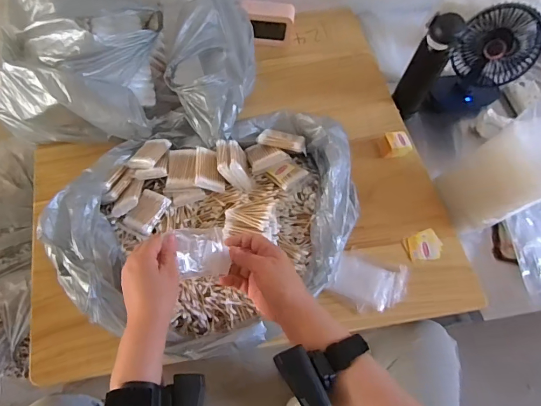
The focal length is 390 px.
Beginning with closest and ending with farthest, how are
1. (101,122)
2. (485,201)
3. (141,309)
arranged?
(141,309), (101,122), (485,201)

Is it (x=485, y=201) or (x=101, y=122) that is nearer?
(x=101, y=122)

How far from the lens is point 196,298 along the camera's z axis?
58.8 centimetres

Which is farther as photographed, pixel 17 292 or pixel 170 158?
pixel 17 292

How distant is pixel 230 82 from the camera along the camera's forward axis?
0.717m

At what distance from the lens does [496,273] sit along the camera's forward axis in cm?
83.7

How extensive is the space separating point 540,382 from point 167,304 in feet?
4.087

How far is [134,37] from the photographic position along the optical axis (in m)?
0.682

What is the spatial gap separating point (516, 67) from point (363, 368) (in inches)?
32.05

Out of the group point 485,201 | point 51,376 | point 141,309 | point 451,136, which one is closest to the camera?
point 141,309

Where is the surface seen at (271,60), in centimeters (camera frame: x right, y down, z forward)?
(-0.8, -32.8, 96.1)

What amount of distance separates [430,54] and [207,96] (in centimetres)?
45.4

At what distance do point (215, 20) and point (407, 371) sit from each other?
691 mm

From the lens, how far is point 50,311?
0.629 meters

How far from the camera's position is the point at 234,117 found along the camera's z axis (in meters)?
0.702

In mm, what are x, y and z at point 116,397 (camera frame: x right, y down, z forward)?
(-159, 201, 363)

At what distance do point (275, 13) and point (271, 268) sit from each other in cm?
67.5

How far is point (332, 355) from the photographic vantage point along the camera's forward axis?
0.429 meters

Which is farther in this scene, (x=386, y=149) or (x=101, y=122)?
(x=386, y=149)

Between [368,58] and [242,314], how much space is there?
66.3cm

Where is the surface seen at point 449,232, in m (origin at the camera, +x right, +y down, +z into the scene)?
(0.318, 0.059, 0.778)

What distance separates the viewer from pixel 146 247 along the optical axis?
448mm

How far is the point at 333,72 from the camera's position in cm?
95.7
